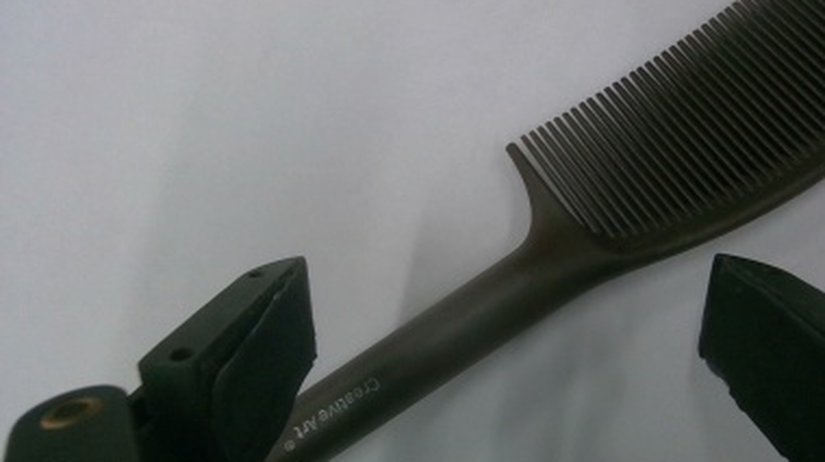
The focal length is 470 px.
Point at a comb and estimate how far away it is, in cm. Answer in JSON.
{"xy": [752, 107], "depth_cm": 12.3}
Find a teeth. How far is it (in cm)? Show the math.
Position in the image: (671, 146)
Edges: (683, 40), (773, 181)
Size in the image = √((773 - 683)² + (181 - 40)²) = 167 px
Physical size ≈ 4.6 cm
Depth = focal length · physical size / size in the image = 470 · 4.6 / 167 = 12.9 cm
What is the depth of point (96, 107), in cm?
16.9
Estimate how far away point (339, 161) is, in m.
0.150
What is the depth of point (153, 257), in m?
0.157
